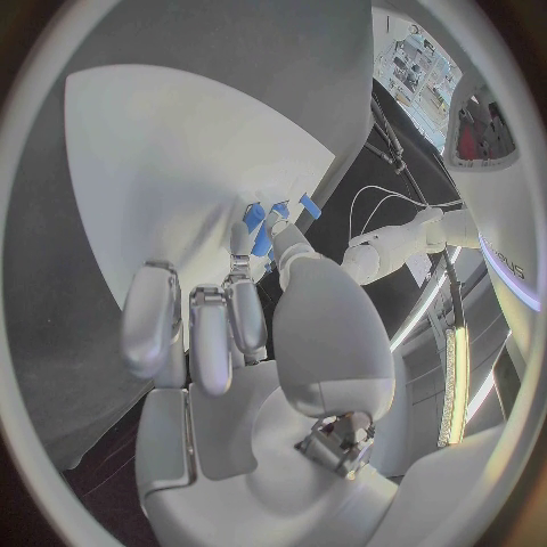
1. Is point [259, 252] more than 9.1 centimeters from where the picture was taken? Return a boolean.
true
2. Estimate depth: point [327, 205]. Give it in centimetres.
71.4 centimeters
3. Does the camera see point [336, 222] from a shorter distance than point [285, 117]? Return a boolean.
false
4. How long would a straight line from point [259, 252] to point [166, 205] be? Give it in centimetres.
12.8 centimeters
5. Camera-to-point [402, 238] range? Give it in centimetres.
34.0 centimeters
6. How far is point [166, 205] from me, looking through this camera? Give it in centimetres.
7.5 centimeters
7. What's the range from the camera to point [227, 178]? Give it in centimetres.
10.2 centimeters
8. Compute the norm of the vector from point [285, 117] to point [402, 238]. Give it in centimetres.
44.7 centimeters
